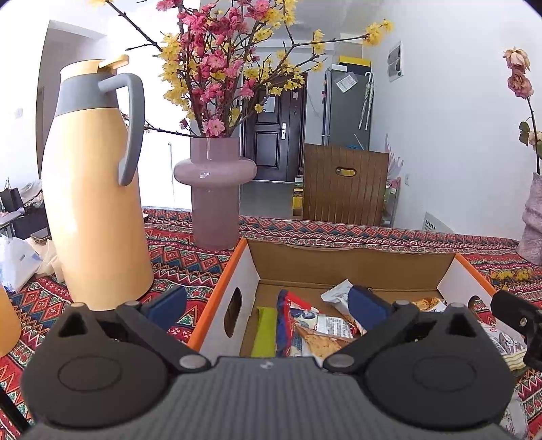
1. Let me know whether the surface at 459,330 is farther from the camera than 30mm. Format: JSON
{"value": true}
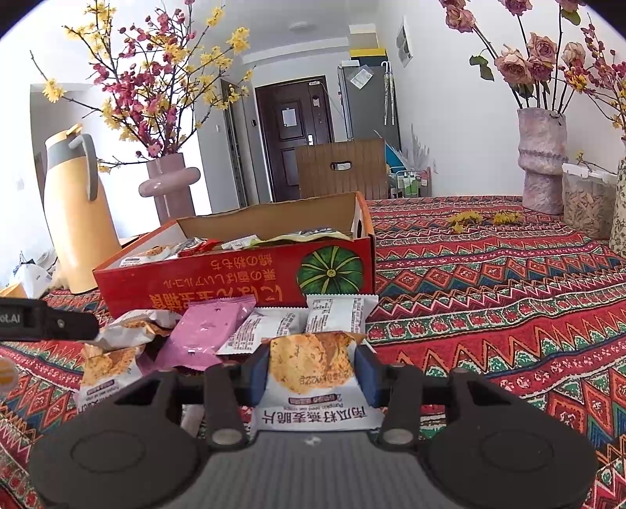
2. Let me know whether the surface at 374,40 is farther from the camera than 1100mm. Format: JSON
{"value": true}
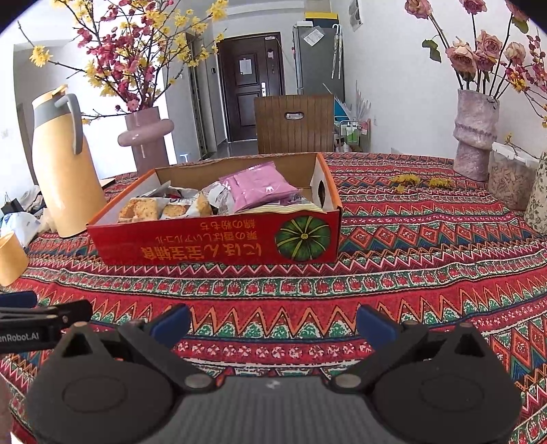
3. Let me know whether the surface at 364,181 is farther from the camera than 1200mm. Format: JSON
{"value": false}
